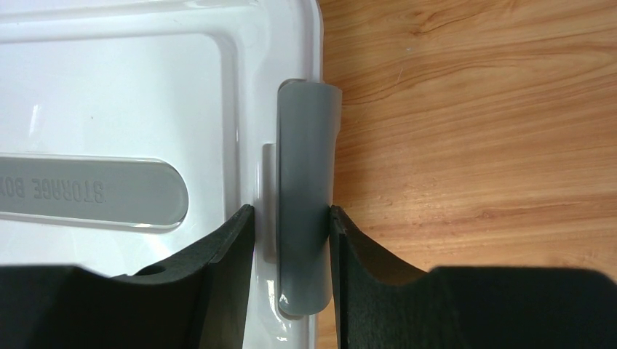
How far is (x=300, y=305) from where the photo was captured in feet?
0.47

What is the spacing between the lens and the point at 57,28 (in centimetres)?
14.9

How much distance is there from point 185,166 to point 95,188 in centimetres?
5.4

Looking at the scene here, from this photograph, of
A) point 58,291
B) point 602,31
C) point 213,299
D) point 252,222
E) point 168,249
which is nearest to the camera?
point 58,291

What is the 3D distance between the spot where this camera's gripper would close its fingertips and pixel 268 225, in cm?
1.3

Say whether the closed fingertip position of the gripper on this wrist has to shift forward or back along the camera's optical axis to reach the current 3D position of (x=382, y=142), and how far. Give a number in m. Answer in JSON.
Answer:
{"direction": "forward", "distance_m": 0.127}

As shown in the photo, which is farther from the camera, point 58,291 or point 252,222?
point 252,222

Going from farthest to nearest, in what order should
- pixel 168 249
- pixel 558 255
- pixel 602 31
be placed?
1. pixel 558 255
2. pixel 602 31
3. pixel 168 249

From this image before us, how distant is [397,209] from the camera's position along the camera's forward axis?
0.923 ft

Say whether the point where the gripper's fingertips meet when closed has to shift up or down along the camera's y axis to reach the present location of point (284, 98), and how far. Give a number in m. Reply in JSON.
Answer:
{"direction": "up", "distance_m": 0.051}

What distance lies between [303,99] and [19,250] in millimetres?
179

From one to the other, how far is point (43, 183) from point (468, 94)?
29.6 centimetres

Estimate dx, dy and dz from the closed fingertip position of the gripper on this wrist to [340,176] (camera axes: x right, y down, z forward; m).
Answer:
(0.038, -0.016, 0.139)

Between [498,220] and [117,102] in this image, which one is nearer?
[117,102]

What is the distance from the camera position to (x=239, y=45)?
0.440ft

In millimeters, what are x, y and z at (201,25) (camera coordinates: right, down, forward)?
(-45, -64, 135)

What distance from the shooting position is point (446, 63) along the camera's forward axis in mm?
255

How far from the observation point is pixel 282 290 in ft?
0.47

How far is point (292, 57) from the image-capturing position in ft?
0.43

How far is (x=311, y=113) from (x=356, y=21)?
0.17 metres

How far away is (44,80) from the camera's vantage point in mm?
154

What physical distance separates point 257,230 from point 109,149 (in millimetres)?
84

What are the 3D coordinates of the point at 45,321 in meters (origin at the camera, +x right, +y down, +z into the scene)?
(-0.026, 0.015, 0.032)

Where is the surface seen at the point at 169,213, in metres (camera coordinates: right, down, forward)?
(-0.066, 0.020, 0.152)

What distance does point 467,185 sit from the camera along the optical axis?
266mm

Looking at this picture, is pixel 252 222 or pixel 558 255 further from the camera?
pixel 558 255

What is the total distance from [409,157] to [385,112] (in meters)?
0.04
